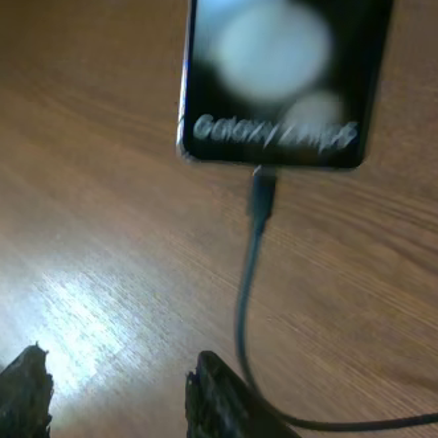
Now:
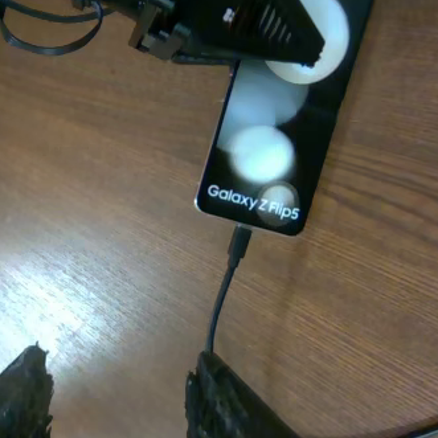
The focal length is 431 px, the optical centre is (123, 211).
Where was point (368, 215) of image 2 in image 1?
[432, 272]
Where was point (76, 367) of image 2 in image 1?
[113, 390]
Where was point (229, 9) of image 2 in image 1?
moved
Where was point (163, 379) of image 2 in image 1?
hidden
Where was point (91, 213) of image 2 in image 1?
[142, 240]
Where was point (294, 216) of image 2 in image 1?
moved
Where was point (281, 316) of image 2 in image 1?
[331, 365]
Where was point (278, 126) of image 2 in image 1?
moved
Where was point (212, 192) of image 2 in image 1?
moved
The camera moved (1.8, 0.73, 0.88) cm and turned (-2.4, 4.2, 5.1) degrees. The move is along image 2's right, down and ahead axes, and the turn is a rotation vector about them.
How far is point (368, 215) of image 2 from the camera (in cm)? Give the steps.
In image 1: (432, 272)
Lens distortion: small
Corrected for the turn = (432, 272) rotated by (2.4, -4.2, -5.1) degrees = (389, 226)
Disparity in x = 389 - 368 = 21 px
Pixels from centre = 389 - 123 = 266 px
Depth = (focal length * move right - pixels from centre * move ahead) / disparity = (431 * 1.8 - 266 * 0.88) / 21 = (775.8 - 234.08) / 21 = 541.72 / 21 = 25.8 cm
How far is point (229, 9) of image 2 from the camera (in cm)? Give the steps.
In image 1: it moved, so can't triangulate
Estimated depth: about 21.9 cm
